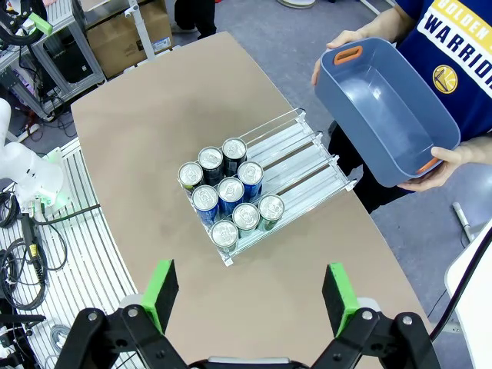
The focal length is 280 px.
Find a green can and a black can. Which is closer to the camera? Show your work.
Green can: at (270, 207), depth ≈ 52.4 cm
Black can: at (234, 146), depth ≈ 58.0 cm
Depths: 52.4 < 58.0
Closer to the camera: green can
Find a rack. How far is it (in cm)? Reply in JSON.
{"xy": [301, 172], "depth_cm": 69.5}
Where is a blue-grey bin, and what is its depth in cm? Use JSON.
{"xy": [392, 117], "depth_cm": 52.3}
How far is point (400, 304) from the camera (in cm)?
59.9
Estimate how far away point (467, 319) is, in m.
0.583
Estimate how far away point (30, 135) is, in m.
1.663
